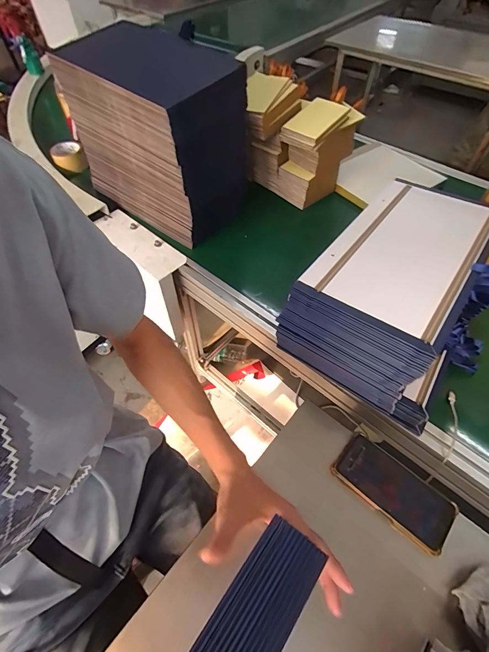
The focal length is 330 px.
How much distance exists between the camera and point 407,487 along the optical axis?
1.556 feet

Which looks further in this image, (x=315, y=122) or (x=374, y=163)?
(x=374, y=163)

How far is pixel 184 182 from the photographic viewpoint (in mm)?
678

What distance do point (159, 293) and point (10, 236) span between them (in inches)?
21.23

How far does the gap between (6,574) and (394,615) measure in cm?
46.5

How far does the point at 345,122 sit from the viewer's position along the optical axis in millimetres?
792

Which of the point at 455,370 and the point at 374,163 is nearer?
the point at 455,370

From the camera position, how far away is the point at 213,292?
734 mm

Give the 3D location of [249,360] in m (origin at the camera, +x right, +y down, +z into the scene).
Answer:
(0.023, 0.148, 1.402)

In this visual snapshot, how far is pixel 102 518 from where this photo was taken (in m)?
0.44

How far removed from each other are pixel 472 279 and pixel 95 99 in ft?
2.58

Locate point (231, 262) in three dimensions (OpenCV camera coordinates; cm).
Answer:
(-3.3, -16.0, 82.6)

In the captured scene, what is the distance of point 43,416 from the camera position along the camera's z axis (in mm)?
273

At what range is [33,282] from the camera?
250mm

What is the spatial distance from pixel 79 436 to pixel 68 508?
0.16 m

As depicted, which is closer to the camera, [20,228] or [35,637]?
[20,228]

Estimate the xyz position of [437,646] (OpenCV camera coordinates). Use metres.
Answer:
(0.220, 0.365, 0.371)

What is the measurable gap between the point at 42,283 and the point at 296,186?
2.537ft

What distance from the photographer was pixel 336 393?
643 mm

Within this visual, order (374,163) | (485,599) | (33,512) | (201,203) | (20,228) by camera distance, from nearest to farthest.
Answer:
(20,228), (33,512), (485,599), (201,203), (374,163)

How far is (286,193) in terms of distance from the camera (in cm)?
93.5

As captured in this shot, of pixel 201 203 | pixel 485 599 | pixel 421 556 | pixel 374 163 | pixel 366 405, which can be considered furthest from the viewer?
pixel 374 163

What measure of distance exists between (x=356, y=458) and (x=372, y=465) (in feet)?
0.08
